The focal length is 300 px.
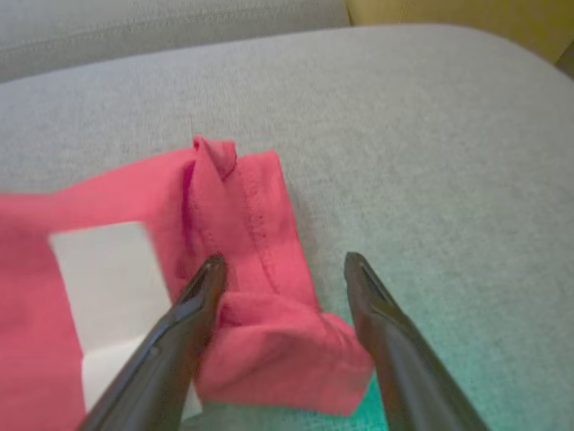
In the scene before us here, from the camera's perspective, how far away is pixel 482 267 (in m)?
0.12

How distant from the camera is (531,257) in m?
0.12

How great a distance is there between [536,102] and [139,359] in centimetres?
25.3

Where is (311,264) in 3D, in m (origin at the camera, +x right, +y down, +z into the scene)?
(0.010, 0.019, 0.114)

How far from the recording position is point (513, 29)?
37.0 cm

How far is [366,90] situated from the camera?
0.18 metres

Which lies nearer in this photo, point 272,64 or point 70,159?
point 70,159

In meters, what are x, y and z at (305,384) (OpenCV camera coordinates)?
(0.006, 0.051, 0.085)

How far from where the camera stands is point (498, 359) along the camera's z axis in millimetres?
98

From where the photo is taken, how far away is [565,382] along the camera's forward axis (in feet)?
0.31

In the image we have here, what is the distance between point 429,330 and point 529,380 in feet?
0.12

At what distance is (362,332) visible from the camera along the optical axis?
8.4cm

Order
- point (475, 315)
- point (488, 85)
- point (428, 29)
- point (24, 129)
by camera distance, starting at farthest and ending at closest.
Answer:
point (428, 29) → point (488, 85) → point (24, 129) → point (475, 315)

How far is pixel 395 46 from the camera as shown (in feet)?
0.73

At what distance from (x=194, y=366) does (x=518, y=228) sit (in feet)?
0.47

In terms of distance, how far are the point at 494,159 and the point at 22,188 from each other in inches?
9.12

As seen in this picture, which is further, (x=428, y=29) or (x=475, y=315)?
(x=428, y=29)

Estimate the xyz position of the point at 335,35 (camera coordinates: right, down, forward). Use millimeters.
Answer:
(37, -139, 239)

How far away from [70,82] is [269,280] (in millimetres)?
200

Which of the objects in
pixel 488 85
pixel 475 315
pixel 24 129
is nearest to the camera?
pixel 475 315

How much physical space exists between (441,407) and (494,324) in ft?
0.22

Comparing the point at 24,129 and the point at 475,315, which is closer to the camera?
the point at 475,315

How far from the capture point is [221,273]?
9.6cm
